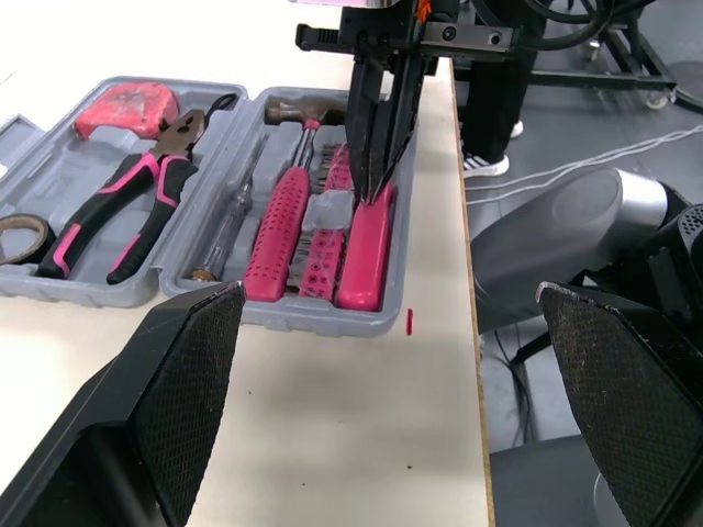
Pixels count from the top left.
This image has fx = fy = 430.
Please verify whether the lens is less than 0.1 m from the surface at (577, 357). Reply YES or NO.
YES
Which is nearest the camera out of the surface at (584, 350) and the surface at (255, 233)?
surface at (584, 350)
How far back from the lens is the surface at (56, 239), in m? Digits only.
0.236
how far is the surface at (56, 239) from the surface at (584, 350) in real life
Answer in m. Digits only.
0.260
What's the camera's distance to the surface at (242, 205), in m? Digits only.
0.259
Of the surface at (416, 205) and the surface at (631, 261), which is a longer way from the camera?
surface at (631, 261)
